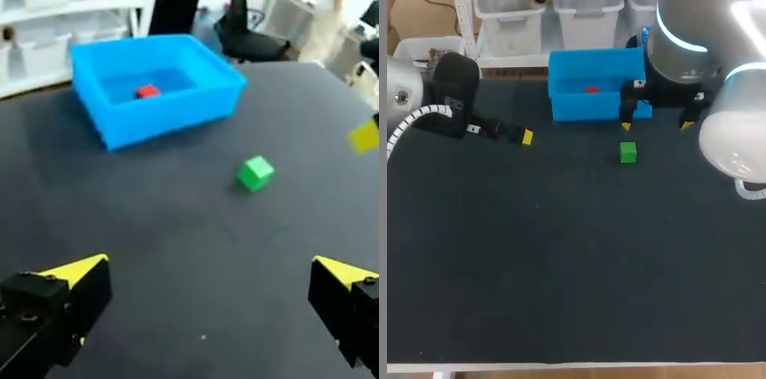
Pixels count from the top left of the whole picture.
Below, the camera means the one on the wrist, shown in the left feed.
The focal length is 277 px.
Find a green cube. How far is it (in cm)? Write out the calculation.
Location: (256, 172)
Endpoints: (242, 186), (266, 161)
Apparent size = sqrt((266 - 242)^2 + (186 - 161)^2) = 35 px
True size ≈ 4.7 cm
Depth = focal length * true size / apparent size = 277 * 4.7 / 35 = 37.2 cm
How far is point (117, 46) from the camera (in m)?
0.402
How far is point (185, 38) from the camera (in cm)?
47.5
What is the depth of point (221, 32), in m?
1.613
